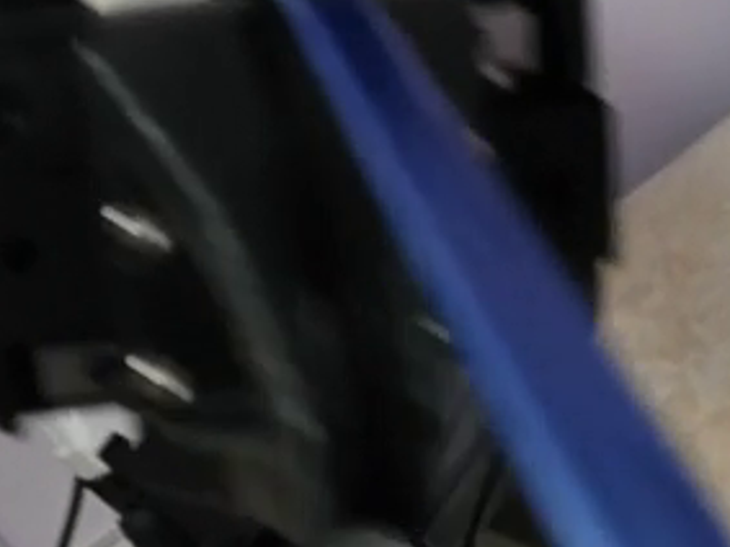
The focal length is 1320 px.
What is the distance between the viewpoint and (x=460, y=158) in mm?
88

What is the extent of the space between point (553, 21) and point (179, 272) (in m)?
0.073

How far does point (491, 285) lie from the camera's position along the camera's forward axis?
73 mm

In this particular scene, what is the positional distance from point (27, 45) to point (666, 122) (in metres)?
0.631

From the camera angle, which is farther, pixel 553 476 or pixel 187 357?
pixel 187 357

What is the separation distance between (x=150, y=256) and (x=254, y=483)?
0.039 metres

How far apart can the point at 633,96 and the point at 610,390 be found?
28.02 inches

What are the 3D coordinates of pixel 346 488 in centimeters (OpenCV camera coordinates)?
(-0.2, 1.9, 11.6)

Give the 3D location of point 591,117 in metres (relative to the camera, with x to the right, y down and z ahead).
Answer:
(0.035, -0.024, 0.201)

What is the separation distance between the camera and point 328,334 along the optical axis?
0.123 m

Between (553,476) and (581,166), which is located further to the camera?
(581,166)

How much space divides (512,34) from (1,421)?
0.100 metres

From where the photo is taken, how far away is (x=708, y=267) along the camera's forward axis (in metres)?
0.626

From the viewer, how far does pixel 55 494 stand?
813mm

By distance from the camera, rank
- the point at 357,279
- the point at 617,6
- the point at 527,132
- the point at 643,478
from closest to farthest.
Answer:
the point at 643,478 → the point at 357,279 → the point at 527,132 → the point at 617,6

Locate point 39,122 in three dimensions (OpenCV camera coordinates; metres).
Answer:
(-0.045, -0.021, 0.177)

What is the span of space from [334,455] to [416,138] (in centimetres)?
3.6

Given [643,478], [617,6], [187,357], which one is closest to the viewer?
[643,478]

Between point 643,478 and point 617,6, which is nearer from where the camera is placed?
point 643,478

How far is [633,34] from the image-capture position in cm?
73.8

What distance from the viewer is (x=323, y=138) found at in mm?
142

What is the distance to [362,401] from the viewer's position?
0.119m

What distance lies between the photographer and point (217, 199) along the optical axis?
0.138 metres
